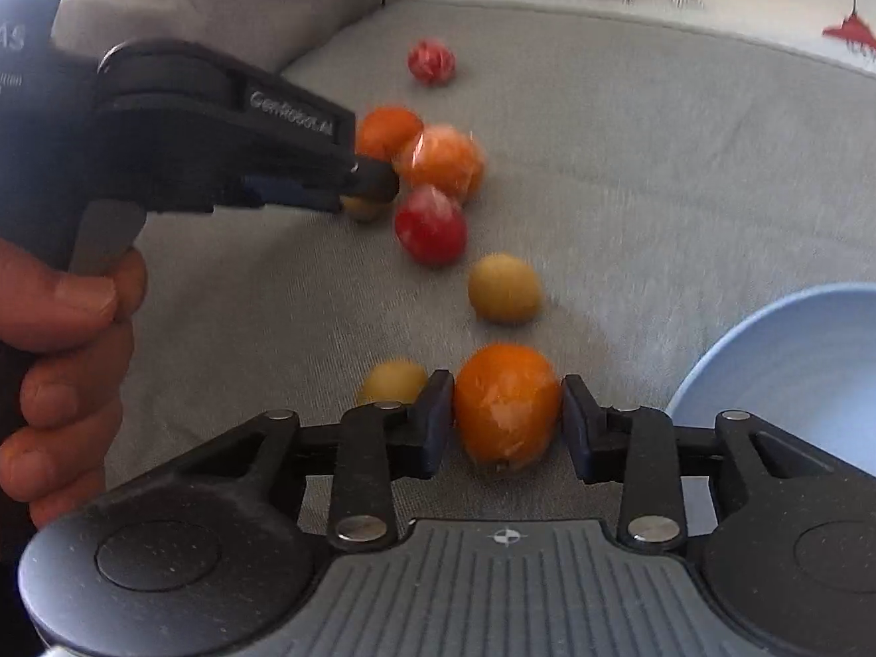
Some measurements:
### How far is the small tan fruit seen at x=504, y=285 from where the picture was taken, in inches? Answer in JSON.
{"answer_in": 7.4}

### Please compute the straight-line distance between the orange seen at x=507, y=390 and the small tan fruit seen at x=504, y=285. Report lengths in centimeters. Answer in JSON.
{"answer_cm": 6.7}

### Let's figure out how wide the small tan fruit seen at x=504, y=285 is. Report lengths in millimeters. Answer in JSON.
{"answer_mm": 29}

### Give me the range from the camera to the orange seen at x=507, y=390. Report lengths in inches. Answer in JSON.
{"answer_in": 5.0}

